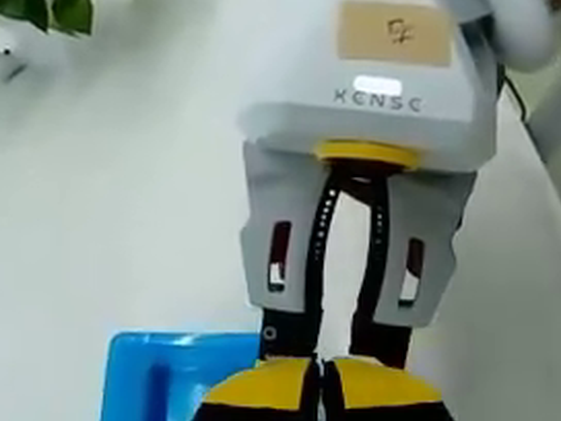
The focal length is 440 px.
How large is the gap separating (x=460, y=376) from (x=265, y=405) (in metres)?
0.235

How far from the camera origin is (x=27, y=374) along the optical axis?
306 millimetres

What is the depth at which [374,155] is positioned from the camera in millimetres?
98

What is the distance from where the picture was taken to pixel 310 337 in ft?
0.533

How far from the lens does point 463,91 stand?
8.5cm

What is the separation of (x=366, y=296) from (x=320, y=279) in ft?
0.060

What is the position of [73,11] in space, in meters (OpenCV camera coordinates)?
(-0.278, -0.251, 0.482)

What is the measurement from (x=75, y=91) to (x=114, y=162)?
184 millimetres

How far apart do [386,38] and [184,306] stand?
28.9 cm

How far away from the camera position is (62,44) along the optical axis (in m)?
0.650

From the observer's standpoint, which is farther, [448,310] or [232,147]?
[232,147]

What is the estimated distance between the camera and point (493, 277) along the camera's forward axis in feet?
1.017

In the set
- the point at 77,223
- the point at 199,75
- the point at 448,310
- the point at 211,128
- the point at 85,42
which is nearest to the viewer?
the point at 448,310

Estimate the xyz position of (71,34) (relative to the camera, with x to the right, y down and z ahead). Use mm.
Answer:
(-298, -236, 522)

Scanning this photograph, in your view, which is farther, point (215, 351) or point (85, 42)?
point (85, 42)

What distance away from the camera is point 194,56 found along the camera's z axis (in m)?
0.553

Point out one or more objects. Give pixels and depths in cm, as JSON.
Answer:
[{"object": "container", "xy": [153, 393], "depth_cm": 28.6}]

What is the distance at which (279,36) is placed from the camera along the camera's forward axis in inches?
3.71
